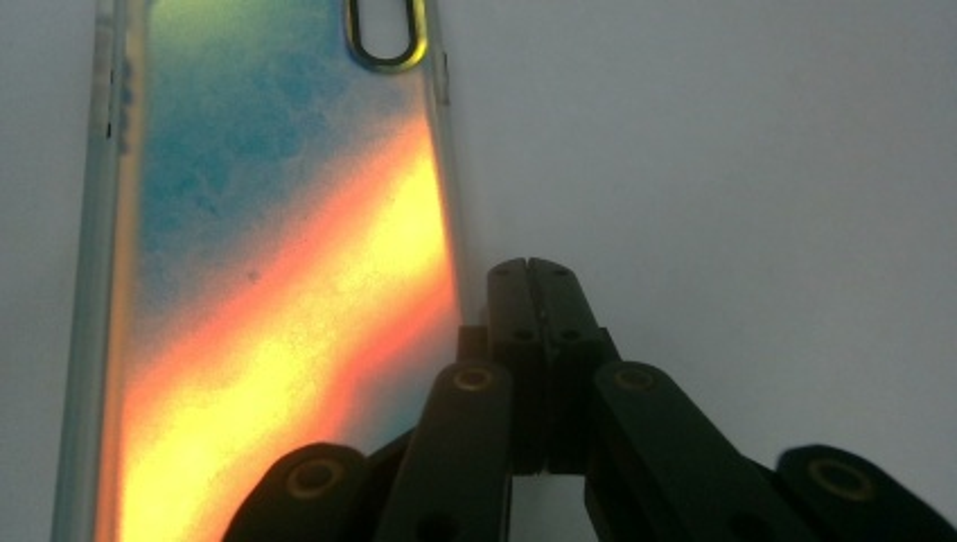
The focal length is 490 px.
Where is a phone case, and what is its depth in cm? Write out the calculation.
Position in the image: (267, 321)
Edges: (80, 271), (454, 271)
Size in the image = 454 - 80 = 374 px
Actual size: about 6.6 cm
Distance = focal length * actual size / size in the image = 490 * 6.6 / 374 = 8.6 cm
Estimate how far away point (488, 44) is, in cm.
13.1
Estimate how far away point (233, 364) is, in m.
0.087
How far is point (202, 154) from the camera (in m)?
0.106
